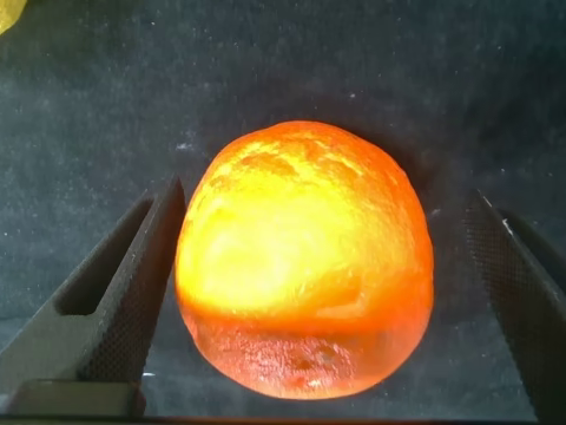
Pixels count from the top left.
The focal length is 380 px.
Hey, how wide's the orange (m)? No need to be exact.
0.06 metres.
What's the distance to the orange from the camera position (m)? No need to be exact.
0.08 metres.
